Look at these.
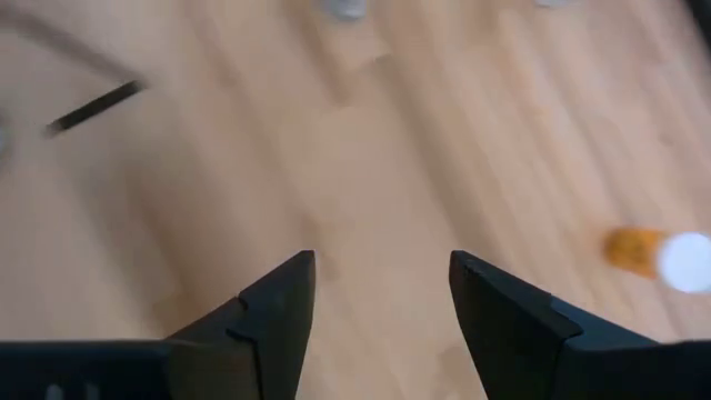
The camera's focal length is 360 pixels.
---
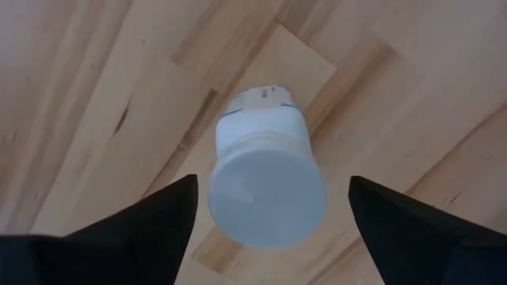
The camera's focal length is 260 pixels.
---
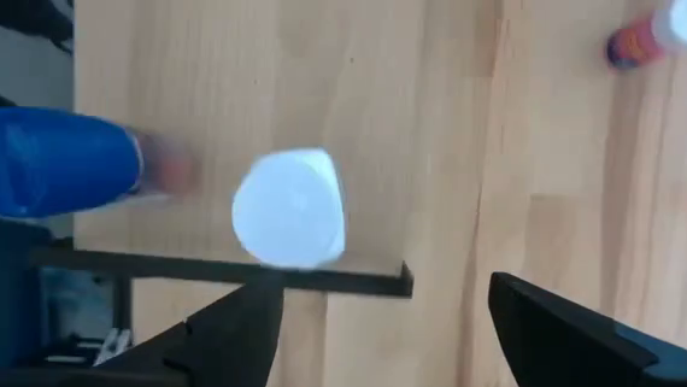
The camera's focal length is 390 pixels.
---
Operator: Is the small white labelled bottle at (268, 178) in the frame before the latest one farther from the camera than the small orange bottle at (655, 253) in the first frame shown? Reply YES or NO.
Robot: NO
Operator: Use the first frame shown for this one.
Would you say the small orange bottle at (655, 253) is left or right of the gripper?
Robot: right
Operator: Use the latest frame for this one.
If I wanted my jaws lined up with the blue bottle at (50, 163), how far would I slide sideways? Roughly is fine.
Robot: left: 0.12 m
